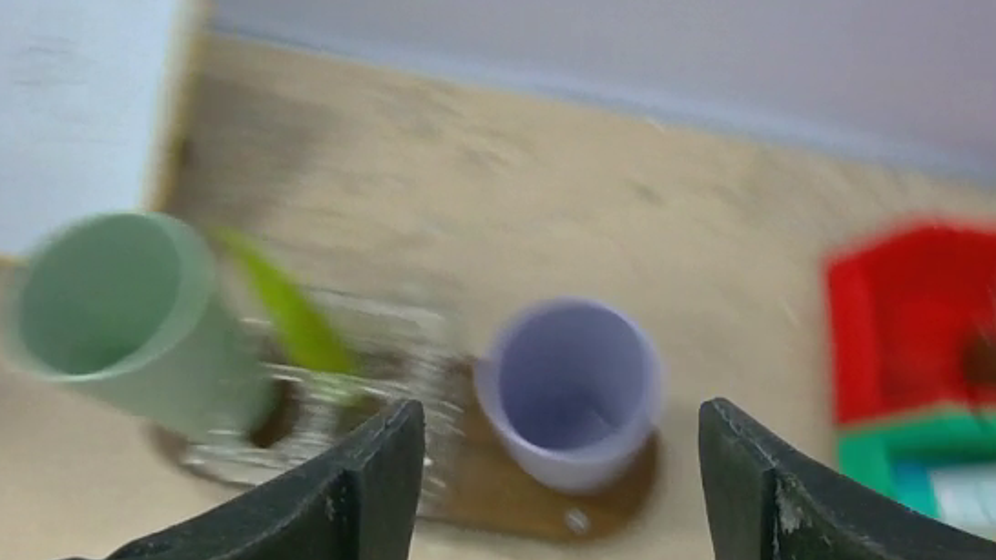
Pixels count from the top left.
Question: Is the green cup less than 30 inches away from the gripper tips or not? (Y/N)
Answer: Y

